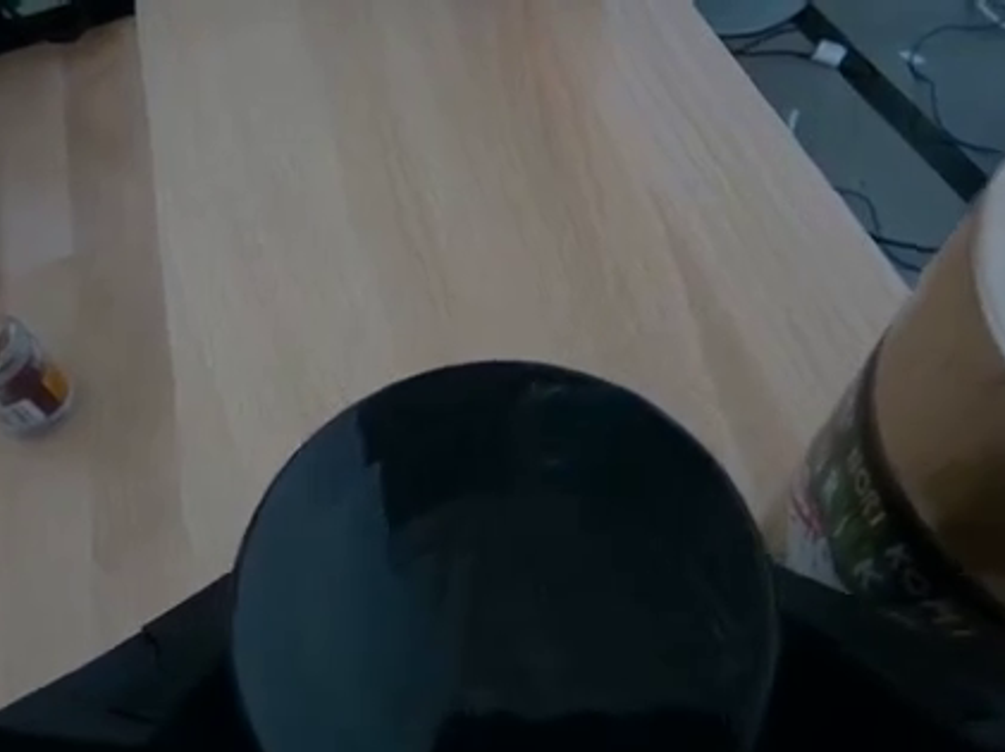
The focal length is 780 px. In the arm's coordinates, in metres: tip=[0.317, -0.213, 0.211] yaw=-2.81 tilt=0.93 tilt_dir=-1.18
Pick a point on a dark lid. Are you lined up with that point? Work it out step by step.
Dark lid: pixel (504, 607)
Where the gripper would land, going straight down: (502, 560)
Offset right in the picture ≈ 0.000 m
Offset up in the picture ≈ -0.019 m
Picture right, in the arm's axes = (cos(yaw), sin(yaw)) = (cos(-2.81), sin(-2.81)) = (-0.946, -0.326)
Picture up, in the arm's axes = (-sin(yaw), cos(yaw)) = (0.326, -0.946)
Move = offset right * picture right + offset up * picture up = 0.000 * (-0.946, -0.326) + (-0.019) * (0.326, -0.946) = (-0.006, 0.018) m
Target = tip + move = (0.317, -0.213) + (-0.006, 0.018) = (0.311, -0.195) m
Distance to move = sqrt((-0.006)^2 + 0.018^2) = 0.019 m
Lined up (within 0.02 m)? 0.019 < 0.02, so yes
